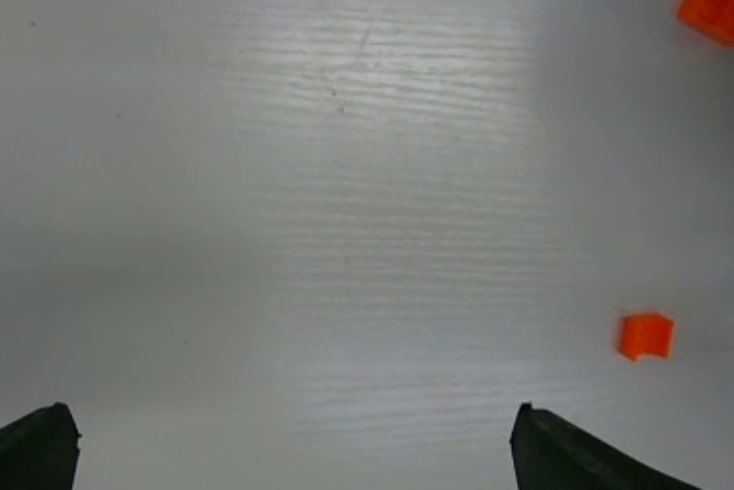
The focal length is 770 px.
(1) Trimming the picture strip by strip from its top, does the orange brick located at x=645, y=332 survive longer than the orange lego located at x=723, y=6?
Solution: Yes.
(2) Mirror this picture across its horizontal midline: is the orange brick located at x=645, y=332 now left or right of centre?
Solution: Right.
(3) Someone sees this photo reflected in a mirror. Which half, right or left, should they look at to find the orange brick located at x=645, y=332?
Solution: Left.
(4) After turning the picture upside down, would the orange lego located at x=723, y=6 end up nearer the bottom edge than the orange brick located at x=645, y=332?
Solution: Yes.
